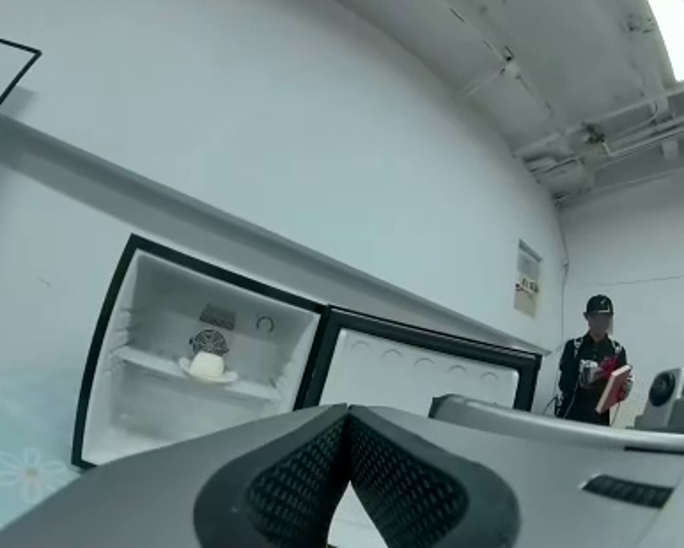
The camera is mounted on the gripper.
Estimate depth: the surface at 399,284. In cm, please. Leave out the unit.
125

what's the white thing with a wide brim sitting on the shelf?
it looks like a small white hat-shaped object, maybe a cup on a saucer.

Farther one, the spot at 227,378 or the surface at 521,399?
spot at 227,378

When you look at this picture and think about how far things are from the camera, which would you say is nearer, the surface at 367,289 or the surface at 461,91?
surface at 367,289

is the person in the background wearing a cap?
yes, they have a dark cap on.

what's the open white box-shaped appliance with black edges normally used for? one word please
cooling

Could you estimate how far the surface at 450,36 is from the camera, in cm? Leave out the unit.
130

